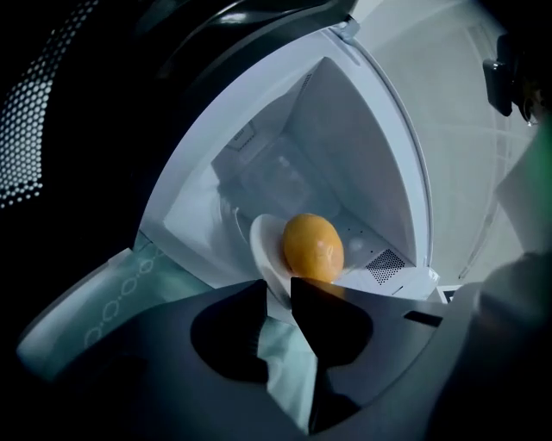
Distance of pixel (199,284) from the lens (cm)? Use a full sentence.
=> Pixel (199,284) has a depth from the camera of 12.6 centimetres.
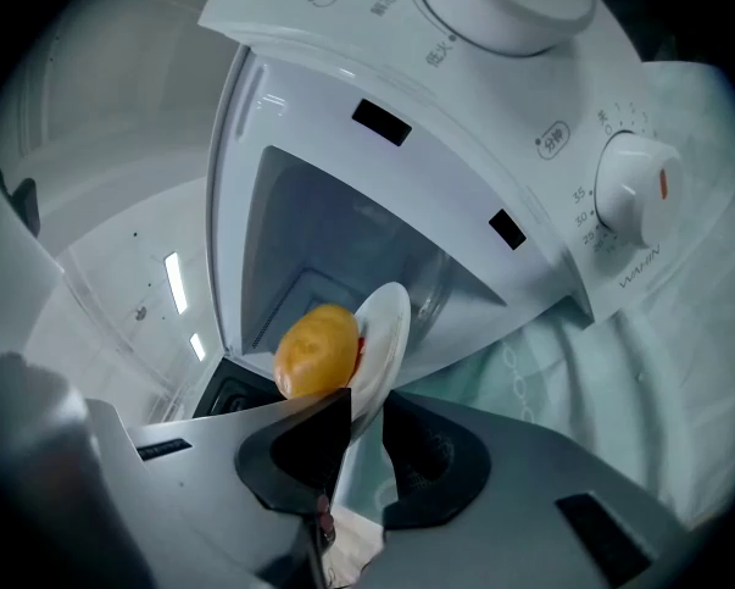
Distance of pixel (456,250) from the lens (cm)? Use a full sentence.
=> Pixel (456,250) has a depth from the camera of 9.3 centimetres.
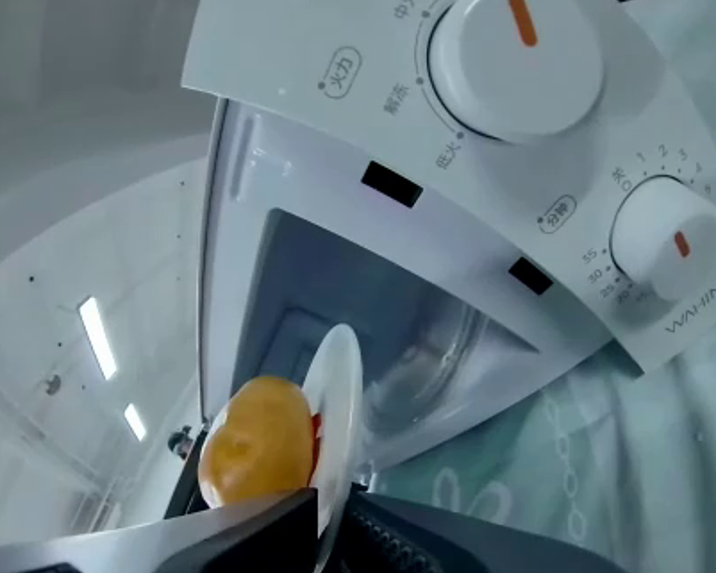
Distance of the food at (252,440) from the lens (cm)? Use a full sentence.
=> The food at (252,440) has a depth from the camera of 10.3 centimetres.
